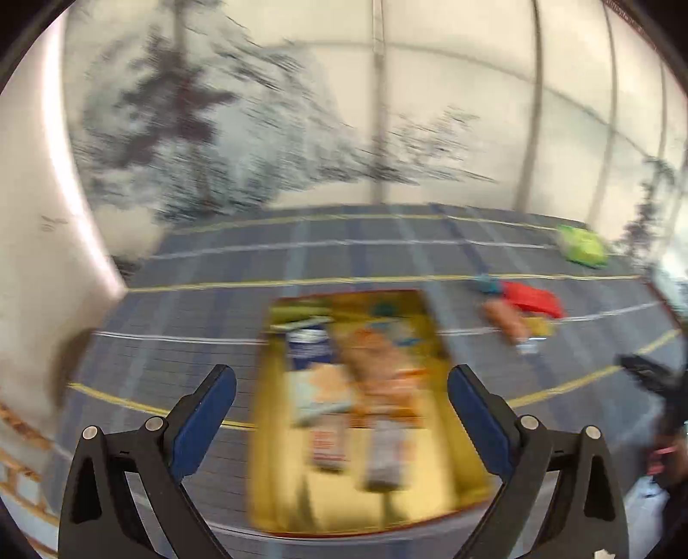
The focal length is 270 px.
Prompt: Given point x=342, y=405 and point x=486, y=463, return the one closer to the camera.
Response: Point x=486, y=463.

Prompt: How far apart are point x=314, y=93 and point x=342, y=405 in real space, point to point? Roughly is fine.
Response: 664 millimeters.

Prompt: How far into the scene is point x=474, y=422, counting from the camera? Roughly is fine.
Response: 78 millimeters.

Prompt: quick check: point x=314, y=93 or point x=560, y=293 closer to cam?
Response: Point x=560, y=293.

